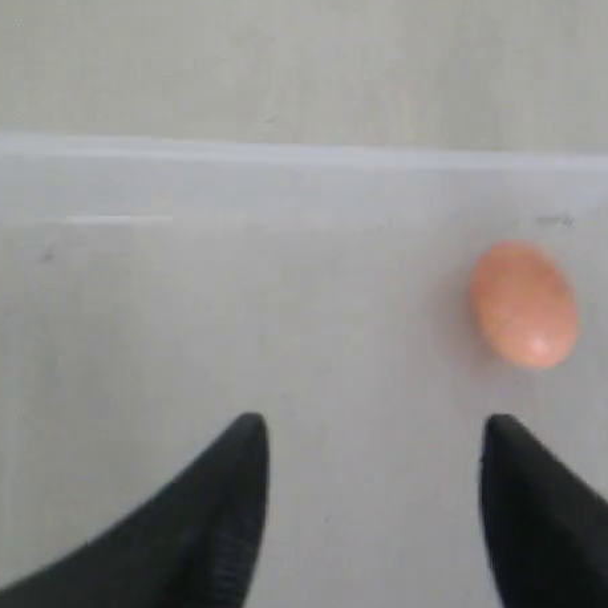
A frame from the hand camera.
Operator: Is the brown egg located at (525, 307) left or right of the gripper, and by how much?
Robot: It comes to 6.2 centimeters to the right.
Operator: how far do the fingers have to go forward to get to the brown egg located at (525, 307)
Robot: Approx. 15.3 centimeters.
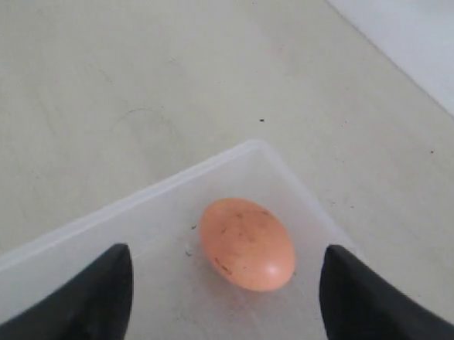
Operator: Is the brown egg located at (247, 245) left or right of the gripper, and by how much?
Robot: It comes to 0.9 centimeters to the right.
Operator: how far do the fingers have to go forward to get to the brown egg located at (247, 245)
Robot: Approx. 6.8 centimeters.
